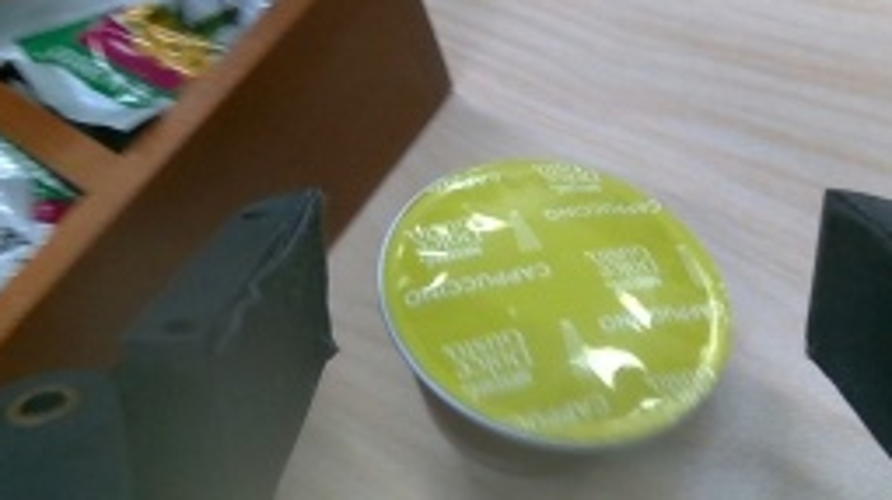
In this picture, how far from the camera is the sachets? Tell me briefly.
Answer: That's 0.143 metres.
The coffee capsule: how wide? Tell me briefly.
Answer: It measures about 0.049 metres.
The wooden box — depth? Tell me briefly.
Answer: 0.144 metres.
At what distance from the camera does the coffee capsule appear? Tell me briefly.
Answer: Estimated at 0.098 metres.
